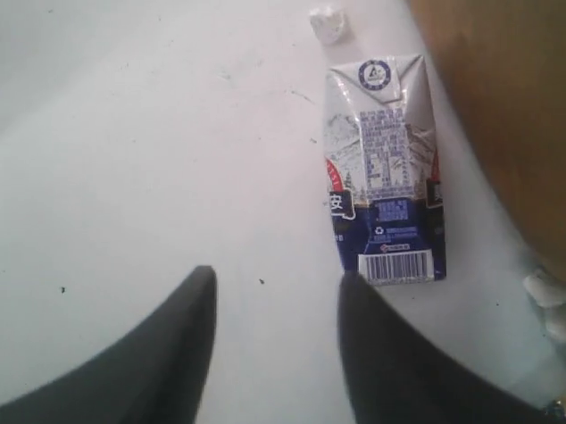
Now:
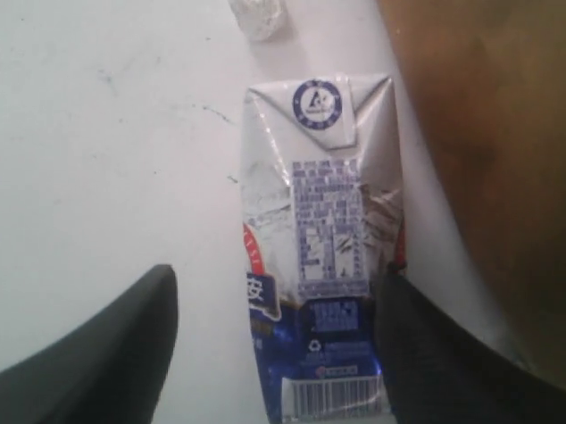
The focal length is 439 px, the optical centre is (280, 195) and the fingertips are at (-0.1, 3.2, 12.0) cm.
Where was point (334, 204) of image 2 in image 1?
[388, 137]
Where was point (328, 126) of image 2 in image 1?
[382, 88]
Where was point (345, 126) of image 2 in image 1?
[393, 87]
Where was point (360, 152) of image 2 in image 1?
[403, 103]
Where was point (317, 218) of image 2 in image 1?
[377, 147]
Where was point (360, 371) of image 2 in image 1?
[411, 247]
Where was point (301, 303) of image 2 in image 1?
[369, 203]
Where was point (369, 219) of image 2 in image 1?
[412, 146]
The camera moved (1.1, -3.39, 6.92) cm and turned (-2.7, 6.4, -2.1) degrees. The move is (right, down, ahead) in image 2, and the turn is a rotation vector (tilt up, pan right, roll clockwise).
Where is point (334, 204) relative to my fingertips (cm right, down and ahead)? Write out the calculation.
Match in image 1: (388, 137)
Lens distortion: small
With the camera's turn undone = (388, 137) rotated by (2.7, -6.4, 2.1) degrees = (340, 120)
Disparity in y = 120 - 204 = -84 px
Pixels from centre = 120 - 195 = -75 px
Depth = (focal length * move down - pixels from centre * move ahead) / disparity = (439 * (-3.39) - (-75) * 6.92) / (-84) = (-1488.21 - (-519)) / (-84) = -969.21 / (-84) = 11.5 cm
Right of the camera = (x - centre x) * depth / focal length = (334 - 280) * 11.5 / 439 = 1.4 cm
Down from the camera = (y - centre y) * depth / focal length = (204 - 195) * 11.5 / 439 = 0.2 cm
Offset = (right, down, depth) - fingertips = (1.4, 0.2, 11.5) - (-0.1, 3.2, 12.0) = (1.5, -3.0, -0.5) cm
Between the fingers? no
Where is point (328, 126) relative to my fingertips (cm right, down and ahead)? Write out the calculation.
Match in image 1: (382, 88)
Lens distortion: small
With the camera's turn undone = (382, 88) rotated by (2.7, -6.4, 2.1) degrees = (337, 71)
Disparity in y = 71 - 126 = -55 px
Pixels from centre = 71 - 195 = -124 px
Depth = (focal length * move down - pixels from centre * move ahead) / disparity = (439 * (-3.39) - (-124) * 6.92) / (-55) = (-1488.21 - (-858.08)) / (-55) = -630.13 / (-55) = 11.5 cm
Right of the camera = (x - centre x) * depth / focal length = (328 - 280) * 11.5 / 439 = 1.3 cm
Down from the camera = (y - centre y) * depth / focal length = (126 - 195) * 11.5 / 439 = -1.8 cm
Offset = (right, down, depth) - fingertips = (1.3, -1.8, 11.5) - (-0.1, 3.2, 12.0) = (1.4, -5.0, -0.5) cm
Between the fingers? no
